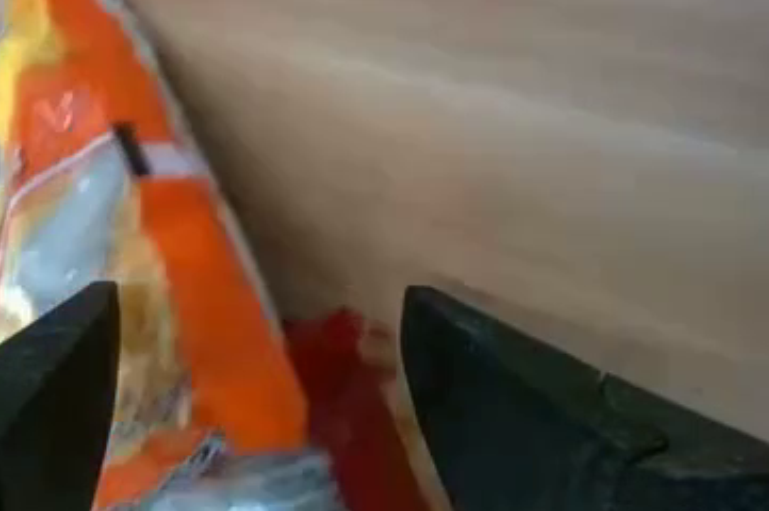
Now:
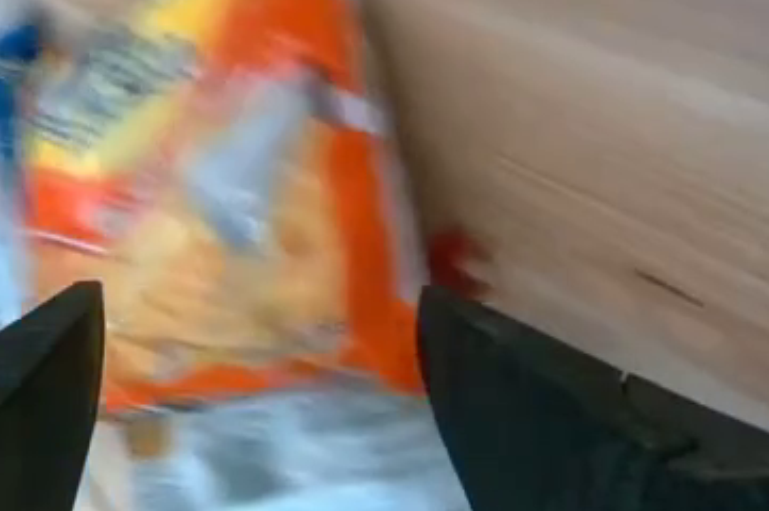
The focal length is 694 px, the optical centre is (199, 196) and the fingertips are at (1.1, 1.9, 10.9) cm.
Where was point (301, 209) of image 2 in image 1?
[135, 278]
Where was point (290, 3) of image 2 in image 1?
[88, 74]
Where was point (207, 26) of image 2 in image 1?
[16, 118]
